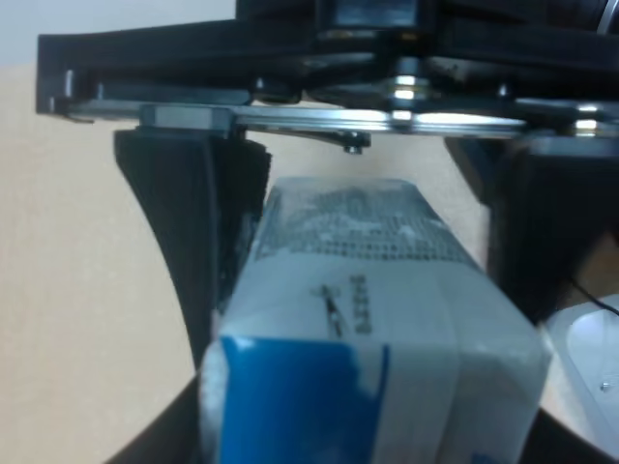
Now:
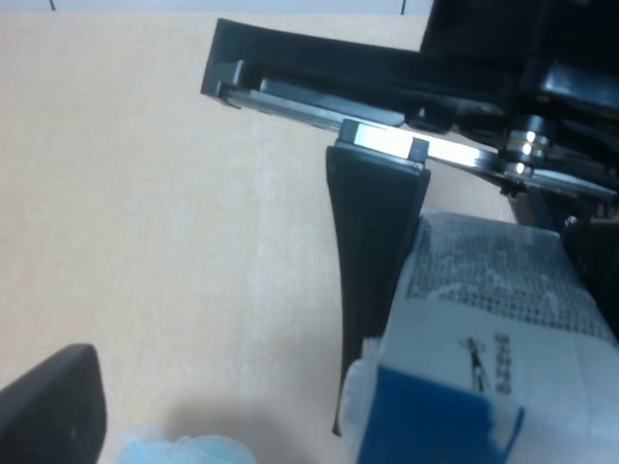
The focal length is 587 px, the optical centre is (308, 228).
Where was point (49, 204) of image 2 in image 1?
out of view
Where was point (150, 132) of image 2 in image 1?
[83, 169]
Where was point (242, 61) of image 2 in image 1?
[70, 71]
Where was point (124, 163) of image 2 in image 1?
[63, 206]
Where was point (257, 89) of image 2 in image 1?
[96, 97]
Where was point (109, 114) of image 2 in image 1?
[39, 161]
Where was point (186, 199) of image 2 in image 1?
[132, 226]
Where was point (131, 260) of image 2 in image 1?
[89, 299]
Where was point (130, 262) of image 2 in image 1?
[88, 301]
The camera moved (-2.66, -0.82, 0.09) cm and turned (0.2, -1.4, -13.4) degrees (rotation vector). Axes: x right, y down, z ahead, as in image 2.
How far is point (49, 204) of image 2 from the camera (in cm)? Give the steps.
In image 1: out of view, so can't triangulate
Estimated depth: about 46.6 cm
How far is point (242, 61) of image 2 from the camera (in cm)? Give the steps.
In image 1: (70, 71)
Lens distortion: small
Without the rotation = (70, 71) rotated by (-0.2, 1.4, 13.4) degrees = (129, 26)
Shift in x = 129 - 242 = -113 px
Pixels from centre = 129 - 308 = -179 px
Depth = (focal length * move right - pixels from centre * move ahead) / shift = (587 * (-2.66) - (-179) * 0.09) / (-113) = (-1561.42 - (-16.11)) / (-113) = -1545.31 / (-113) = 13.7 cm
